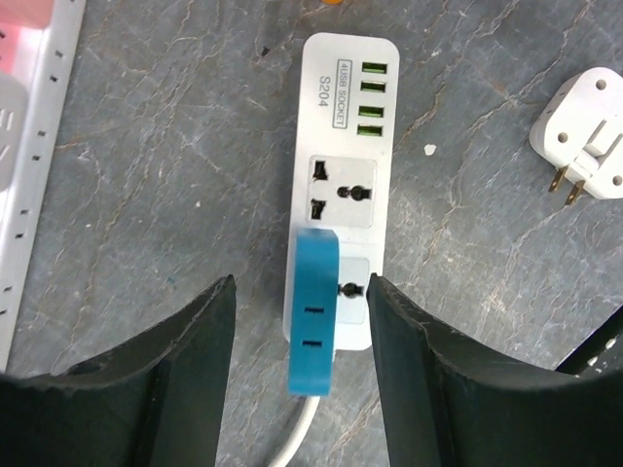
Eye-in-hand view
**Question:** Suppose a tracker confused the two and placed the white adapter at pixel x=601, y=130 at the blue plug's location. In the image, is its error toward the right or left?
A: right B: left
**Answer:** B

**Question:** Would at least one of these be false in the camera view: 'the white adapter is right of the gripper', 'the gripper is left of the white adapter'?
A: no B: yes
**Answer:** A

